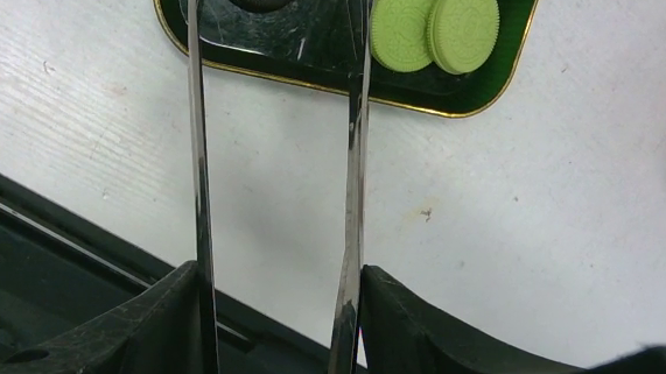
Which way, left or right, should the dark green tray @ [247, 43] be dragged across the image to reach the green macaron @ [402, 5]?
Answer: right
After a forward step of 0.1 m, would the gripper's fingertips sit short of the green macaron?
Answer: yes
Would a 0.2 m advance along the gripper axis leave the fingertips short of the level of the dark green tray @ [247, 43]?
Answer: no
